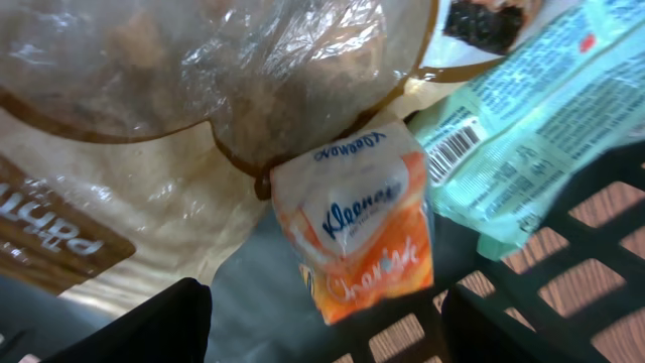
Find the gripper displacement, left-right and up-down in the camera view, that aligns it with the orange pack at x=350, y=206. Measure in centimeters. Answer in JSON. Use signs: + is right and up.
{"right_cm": 0.9, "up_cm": 2.1}
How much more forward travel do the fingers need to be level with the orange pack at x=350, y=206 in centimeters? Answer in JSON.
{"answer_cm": 1.7}
